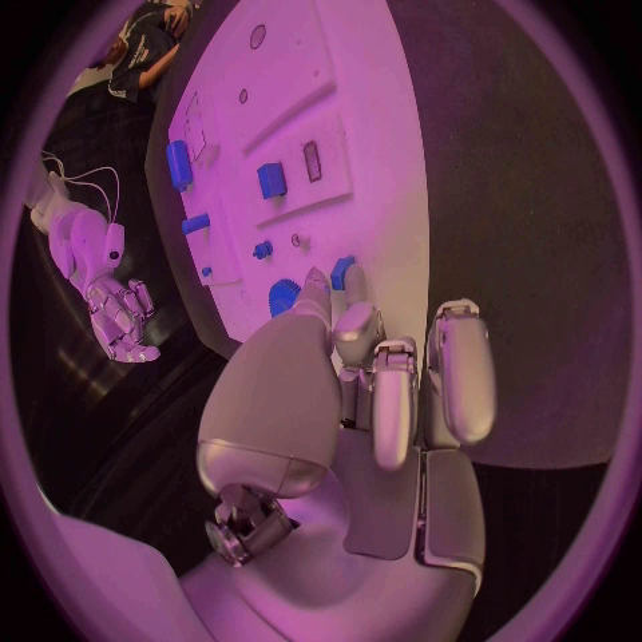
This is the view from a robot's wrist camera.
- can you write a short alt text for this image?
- wrist view of a robot hand reaching for a blue part on a table under purple-tinted light.
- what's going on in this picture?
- a metallic robot hand reaches toward blue parts laid out on pale boards on a table, with another robot hand and part of a person off to the left.
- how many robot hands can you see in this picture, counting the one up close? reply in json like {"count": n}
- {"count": 2}
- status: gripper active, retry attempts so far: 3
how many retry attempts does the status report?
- 3 attempts
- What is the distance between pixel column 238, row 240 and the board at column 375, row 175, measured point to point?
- About 176 mm
